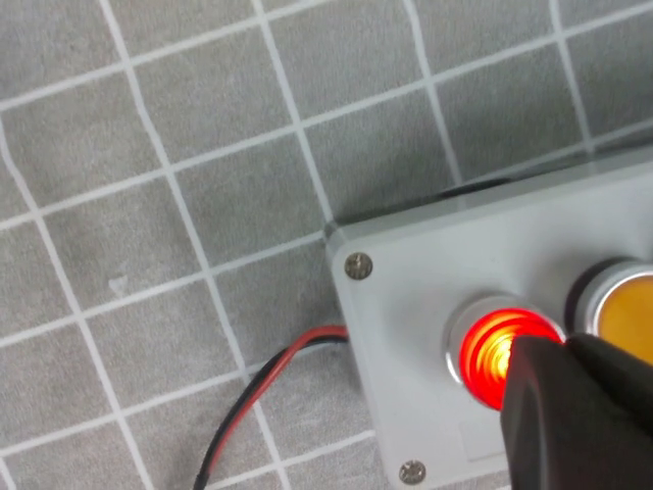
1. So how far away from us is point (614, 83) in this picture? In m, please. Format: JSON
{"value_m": 0.227}
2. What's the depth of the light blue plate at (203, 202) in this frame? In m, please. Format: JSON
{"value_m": null}
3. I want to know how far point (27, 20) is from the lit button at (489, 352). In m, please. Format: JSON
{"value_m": 0.192}
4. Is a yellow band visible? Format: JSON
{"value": false}
